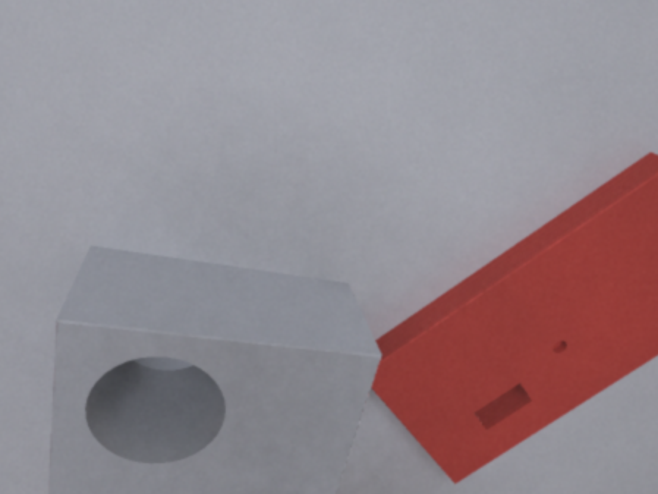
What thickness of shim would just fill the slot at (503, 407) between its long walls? 1 centimeter
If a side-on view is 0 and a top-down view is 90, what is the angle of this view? 65 degrees
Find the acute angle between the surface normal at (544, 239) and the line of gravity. 89 degrees
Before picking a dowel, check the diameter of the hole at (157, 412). 4 centimeters
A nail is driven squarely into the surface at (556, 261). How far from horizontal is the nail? 90 degrees
